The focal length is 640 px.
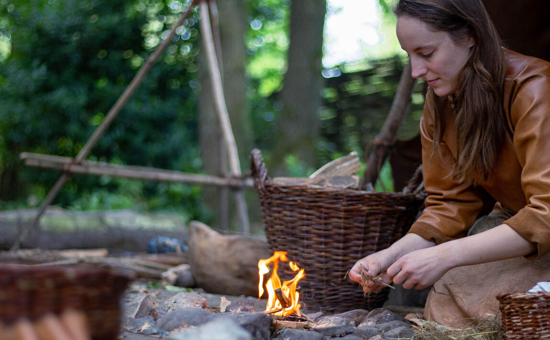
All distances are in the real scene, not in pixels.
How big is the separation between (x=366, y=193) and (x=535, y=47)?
4.73 feet

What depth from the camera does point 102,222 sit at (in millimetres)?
5974

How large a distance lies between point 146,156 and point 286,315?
6036 millimetres

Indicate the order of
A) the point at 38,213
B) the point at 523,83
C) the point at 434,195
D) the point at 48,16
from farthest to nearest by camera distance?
the point at 48,16, the point at 38,213, the point at 434,195, the point at 523,83

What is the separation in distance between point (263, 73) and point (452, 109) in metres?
14.6

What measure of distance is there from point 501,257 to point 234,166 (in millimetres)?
2762

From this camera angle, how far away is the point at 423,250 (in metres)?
2.41

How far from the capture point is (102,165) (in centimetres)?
490

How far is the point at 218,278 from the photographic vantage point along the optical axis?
3.95 m

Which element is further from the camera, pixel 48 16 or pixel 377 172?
pixel 48 16

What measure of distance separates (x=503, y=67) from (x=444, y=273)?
0.89 meters

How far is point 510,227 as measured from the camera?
239 cm

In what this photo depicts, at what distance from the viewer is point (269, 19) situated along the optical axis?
12.1 meters

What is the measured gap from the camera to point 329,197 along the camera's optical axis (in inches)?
124

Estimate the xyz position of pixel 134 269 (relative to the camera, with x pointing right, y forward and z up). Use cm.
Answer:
(-100, 450, -70)

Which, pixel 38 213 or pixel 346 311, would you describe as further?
pixel 38 213

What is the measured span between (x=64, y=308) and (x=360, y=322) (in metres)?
1.78

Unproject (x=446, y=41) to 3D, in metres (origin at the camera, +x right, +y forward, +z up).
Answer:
(0.69, 2.56, 0.51)

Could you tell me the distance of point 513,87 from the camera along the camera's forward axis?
2590mm

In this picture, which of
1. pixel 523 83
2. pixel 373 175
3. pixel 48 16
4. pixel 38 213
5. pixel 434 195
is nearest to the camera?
pixel 523 83

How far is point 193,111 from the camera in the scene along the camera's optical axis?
366 inches

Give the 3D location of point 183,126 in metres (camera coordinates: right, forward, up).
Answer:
(-1.28, 8.92, 0.61)

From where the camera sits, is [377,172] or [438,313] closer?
[438,313]
